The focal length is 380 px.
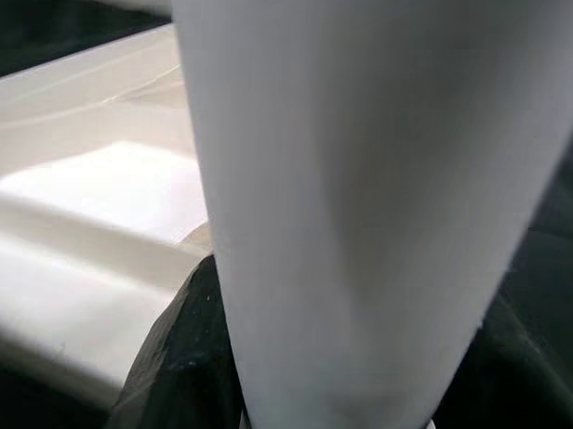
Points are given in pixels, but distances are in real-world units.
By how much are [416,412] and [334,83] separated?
0.05m

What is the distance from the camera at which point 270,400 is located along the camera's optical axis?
6.0 centimetres

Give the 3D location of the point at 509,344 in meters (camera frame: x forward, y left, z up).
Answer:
(0.057, -0.034, -0.020)

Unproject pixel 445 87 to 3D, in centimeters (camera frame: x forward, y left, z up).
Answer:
(4.0, -1.7, 1.4)

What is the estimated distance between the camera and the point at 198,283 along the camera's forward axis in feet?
0.22

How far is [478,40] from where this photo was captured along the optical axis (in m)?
0.04

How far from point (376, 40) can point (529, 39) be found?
0.02m

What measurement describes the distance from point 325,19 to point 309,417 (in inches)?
2.15

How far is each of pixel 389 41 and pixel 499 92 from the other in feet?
0.05

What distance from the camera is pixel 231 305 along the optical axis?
0.06 meters

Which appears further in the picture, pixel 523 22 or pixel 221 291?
pixel 221 291

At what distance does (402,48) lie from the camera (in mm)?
39

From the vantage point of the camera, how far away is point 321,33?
1.50 inches

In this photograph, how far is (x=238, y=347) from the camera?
0.06 m

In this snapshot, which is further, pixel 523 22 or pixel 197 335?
pixel 197 335

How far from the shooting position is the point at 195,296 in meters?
0.07

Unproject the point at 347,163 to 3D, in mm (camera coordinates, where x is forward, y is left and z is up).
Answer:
(45, -7, 6)

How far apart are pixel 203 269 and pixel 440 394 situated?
4.5 cm

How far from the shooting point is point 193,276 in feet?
0.23
